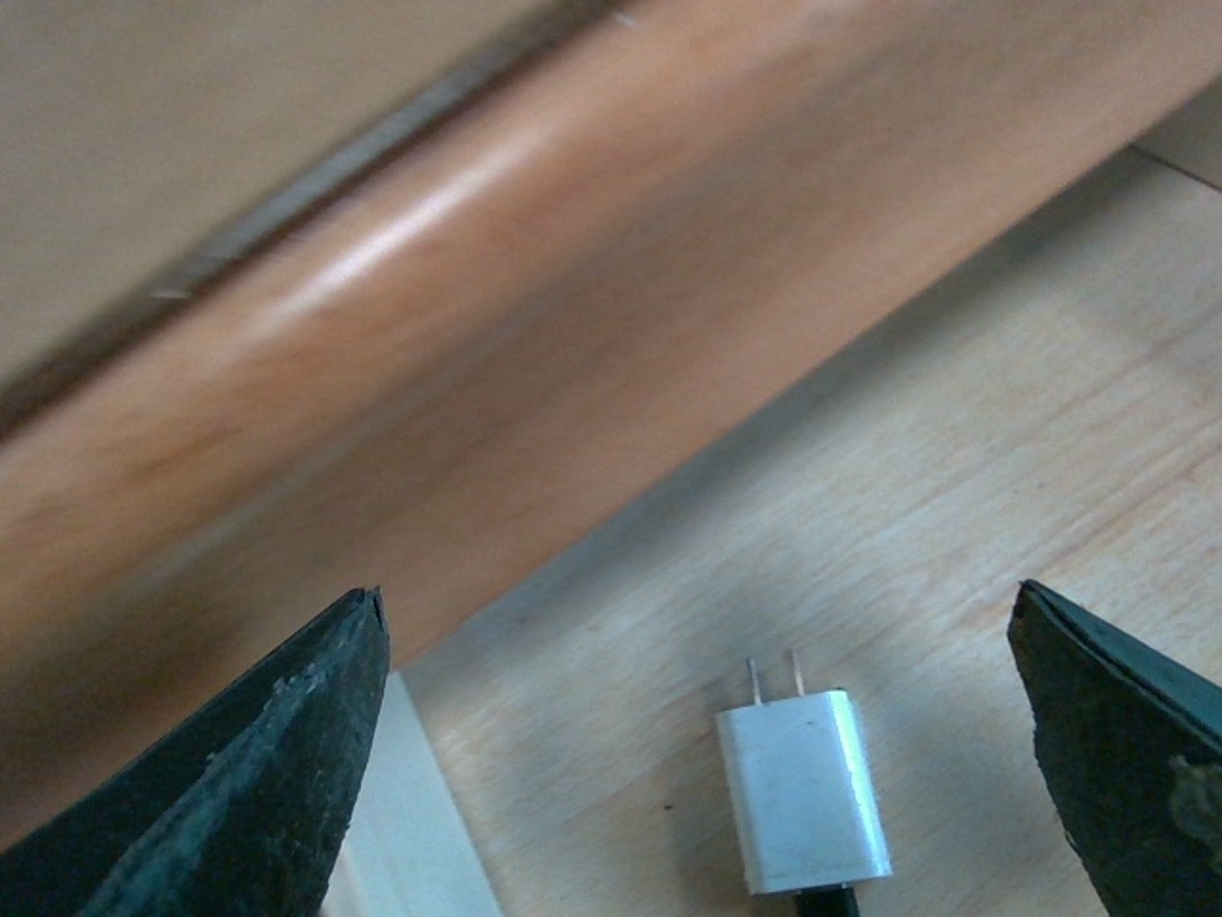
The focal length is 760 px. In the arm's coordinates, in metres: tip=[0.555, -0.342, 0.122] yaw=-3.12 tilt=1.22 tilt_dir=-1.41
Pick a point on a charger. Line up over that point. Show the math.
Charger: at (802, 793)
Where the gripper would land: (805, 848)
Error right in the picture ≈ 0.002 m
Error up in the picture ≈ 0.014 m
Picture right, in the arm's axes = (cos(yaw), sin(yaw)) = (cos(-3.12), sin(-3.12)) = (-1.000, -0.022)
Picture up, in the arm's axes = (-sin(yaw), cos(yaw)) = (0.022, -1.000)
Move = error right · picture right + error up · picture up = 0.002 · (-1.000, -0.022) + 0.014 · (0.022, -1.000) = (-0.002, -0.014) m
Goal = tip + move = (0.555, -0.342) + (-0.002, -0.014) = (0.553, -0.356) m
Length of the move = √((-0.002)² + (-0.014)²) = 0.014 m
Lined up to begin with (within 0.02 m)? 0.014 < 0.02, so yes
